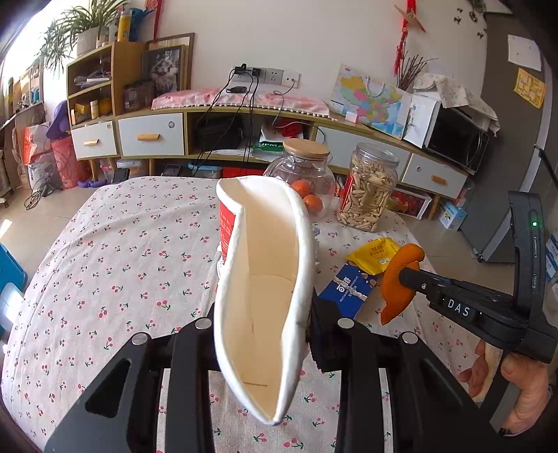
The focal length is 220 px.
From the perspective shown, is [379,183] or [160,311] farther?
[379,183]

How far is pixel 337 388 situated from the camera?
0.179m

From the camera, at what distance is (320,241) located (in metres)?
0.355

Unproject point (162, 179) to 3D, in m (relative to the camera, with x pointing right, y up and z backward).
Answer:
(-0.260, 0.119, -0.441)

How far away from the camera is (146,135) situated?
774 mm

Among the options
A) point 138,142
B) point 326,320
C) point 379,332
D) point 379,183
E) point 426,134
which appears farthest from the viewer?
point 138,142

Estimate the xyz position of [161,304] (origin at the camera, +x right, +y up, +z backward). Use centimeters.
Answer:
(-13.9, -9.0, -22.6)

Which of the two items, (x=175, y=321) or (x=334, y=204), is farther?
(x=334, y=204)

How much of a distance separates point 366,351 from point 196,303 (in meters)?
0.222

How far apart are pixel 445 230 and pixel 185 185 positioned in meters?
1.415

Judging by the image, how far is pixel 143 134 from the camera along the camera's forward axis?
77.4 cm

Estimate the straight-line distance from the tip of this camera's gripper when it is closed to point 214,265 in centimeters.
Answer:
17.6

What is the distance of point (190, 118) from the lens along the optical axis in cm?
77.4

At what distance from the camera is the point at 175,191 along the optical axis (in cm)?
40.8

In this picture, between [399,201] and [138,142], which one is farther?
[399,201]

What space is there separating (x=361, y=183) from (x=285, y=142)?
0.149 meters

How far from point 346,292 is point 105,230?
40.8 centimetres

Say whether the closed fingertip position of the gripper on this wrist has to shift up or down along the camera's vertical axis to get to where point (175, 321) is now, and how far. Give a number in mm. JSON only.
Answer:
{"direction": "down", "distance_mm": 70}

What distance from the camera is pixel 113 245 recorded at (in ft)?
0.918

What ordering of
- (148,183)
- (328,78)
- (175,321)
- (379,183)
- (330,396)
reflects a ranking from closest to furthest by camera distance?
(330,396), (175,321), (379,183), (148,183), (328,78)

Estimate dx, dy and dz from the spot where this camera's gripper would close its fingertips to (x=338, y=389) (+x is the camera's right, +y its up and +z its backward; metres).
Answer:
(0.069, -0.136, -0.047)

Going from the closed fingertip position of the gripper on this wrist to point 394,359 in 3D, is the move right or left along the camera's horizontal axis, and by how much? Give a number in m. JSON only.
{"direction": "right", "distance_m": 0.044}

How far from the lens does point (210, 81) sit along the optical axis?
0.877 meters

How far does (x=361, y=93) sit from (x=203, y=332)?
116.6 cm

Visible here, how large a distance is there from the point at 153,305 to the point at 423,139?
111.0cm

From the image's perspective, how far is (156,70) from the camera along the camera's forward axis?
2.547ft

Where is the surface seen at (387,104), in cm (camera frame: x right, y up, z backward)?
(57.2, 64.2, -84.8)
